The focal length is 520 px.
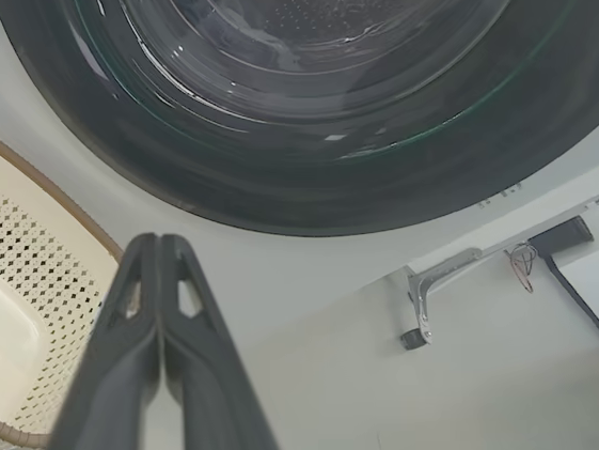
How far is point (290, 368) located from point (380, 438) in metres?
0.244

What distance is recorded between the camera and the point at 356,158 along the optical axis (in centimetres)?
45.3

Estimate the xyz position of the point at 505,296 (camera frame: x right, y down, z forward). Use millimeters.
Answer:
(795, 282, 2406)

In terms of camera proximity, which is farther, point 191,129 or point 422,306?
point 422,306

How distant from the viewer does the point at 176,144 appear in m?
0.439

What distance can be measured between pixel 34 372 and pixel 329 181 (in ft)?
1.154

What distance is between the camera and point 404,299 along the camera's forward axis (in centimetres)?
149.4

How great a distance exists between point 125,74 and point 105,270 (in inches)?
8.13

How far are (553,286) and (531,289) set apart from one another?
0.626 metres

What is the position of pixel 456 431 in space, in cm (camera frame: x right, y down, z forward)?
(33.7, 46.0, 133.4)

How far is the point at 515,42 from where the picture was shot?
40.4cm

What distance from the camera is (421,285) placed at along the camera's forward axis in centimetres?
143.1

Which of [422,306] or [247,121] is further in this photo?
[422,306]

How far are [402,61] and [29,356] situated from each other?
17.85 inches

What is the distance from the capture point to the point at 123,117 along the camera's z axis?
42.2 centimetres

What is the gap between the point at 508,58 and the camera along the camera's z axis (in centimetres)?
40.9

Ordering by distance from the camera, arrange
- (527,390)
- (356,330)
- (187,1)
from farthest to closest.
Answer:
(527,390), (356,330), (187,1)

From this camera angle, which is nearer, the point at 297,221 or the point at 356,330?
the point at 297,221

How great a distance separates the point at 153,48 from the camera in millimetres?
426

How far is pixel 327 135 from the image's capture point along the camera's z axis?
1.487 ft

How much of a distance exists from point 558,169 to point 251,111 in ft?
0.810

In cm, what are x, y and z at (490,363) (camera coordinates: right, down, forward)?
(54.4, 40.8, 177.7)

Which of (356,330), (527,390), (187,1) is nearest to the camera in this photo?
(187,1)
